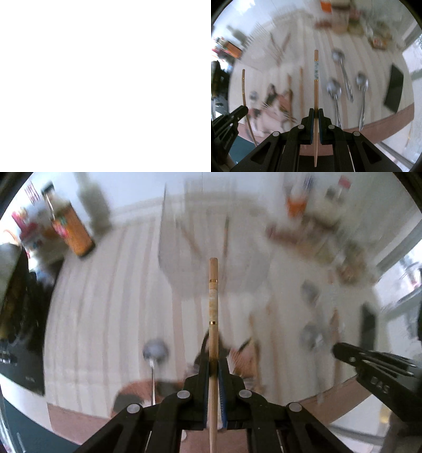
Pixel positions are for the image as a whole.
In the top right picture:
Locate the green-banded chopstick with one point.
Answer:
(315, 74)

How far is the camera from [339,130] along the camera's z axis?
2.58 inches

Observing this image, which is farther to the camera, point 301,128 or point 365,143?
point 301,128

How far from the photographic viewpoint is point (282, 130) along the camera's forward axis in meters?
0.185

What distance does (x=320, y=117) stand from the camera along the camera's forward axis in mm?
92

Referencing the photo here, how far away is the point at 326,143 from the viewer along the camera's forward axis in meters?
0.061

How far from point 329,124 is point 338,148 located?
0.035 metres

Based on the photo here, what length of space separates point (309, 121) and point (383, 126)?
206 millimetres

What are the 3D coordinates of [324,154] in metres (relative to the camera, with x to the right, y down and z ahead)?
(0.019, 0.167, 0.158)

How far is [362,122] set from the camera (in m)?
0.165

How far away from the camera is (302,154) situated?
0.165m

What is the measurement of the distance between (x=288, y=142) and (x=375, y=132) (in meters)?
0.211

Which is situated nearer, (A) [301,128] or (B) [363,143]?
(B) [363,143]

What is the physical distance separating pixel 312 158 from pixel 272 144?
17.9 centimetres

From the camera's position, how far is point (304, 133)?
0.067 metres

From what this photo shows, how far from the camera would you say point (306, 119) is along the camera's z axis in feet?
0.303

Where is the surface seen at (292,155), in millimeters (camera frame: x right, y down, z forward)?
(-16, 44, 38)
